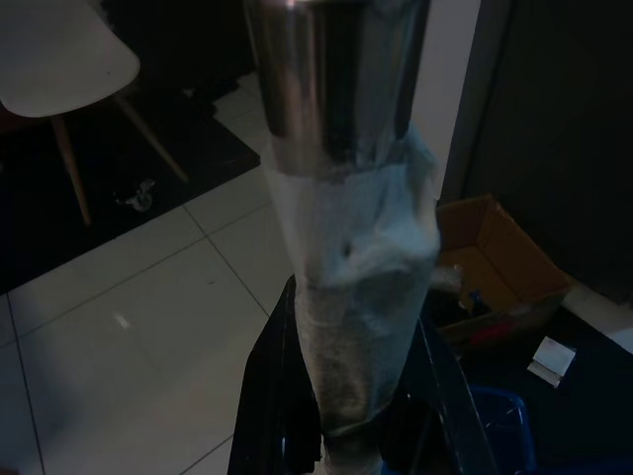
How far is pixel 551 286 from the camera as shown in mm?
985

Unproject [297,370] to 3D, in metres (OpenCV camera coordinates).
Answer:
(-0.003, 0.022, 0.067)

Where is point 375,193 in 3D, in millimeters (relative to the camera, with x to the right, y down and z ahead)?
(11, -8, 72)

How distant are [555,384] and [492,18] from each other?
87.2 cm

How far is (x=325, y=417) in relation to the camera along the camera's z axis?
6.9 cm

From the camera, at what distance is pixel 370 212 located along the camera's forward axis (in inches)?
2.90

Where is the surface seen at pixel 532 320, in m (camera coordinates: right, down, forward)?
(0.548, 0.206, 0.997)

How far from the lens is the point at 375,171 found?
0.071 meters

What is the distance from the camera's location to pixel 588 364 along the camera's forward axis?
97.2 cm

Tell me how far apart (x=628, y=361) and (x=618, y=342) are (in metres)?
0.048

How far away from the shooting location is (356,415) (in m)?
0.068

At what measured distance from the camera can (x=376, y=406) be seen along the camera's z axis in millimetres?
67

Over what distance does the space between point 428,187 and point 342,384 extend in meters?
0.040

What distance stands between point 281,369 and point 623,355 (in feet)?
3.988

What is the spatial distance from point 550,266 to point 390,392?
1068mm

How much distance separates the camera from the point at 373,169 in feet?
0.230

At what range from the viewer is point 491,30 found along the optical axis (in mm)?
875
